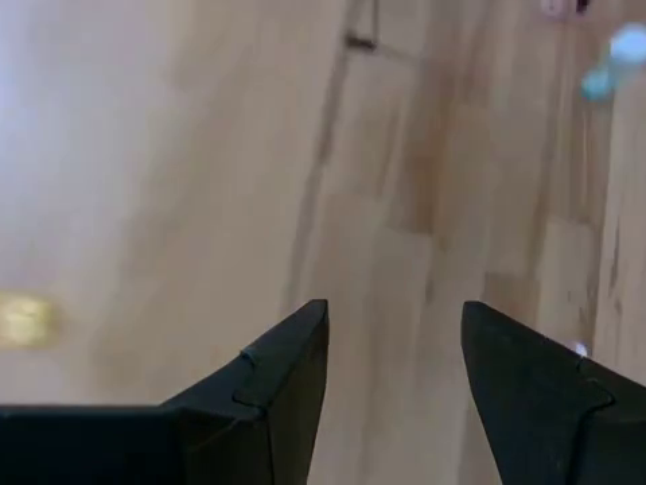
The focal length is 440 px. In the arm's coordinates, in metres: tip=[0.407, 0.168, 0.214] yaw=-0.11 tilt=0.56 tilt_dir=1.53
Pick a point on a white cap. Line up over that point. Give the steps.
White cap: at (634, 42)
Going straight down, the gripper lands at: (392, 334)
Error right in the image ~ 0.173 m
Error up in the image ~ 0.199 m
Image right, in the arm's axes = (cos(yaw), sin(yaw)) = (cos(-0.11), sin(-0.11)) = (0.994, -0.110)
Image up, in the arm's axes = (-sin(yaw), cos(yaw)) = (0.110, 0.994)
Move = error right * image right + error up * image up = 0.173 * (0.994, -0.110) + 0.199 * (0.110, 0.994) = (0.194, 0.179) m
Target = tip + move = (0.407, 0.168) + (0.194, 0.179) = (0.601, 0.347) m
Length of the move = sqrt(0.194**2 + 0.179**2) = 0.264 m
Already lined up (within 0.02 m)? 0.264 >= 0.02, so no
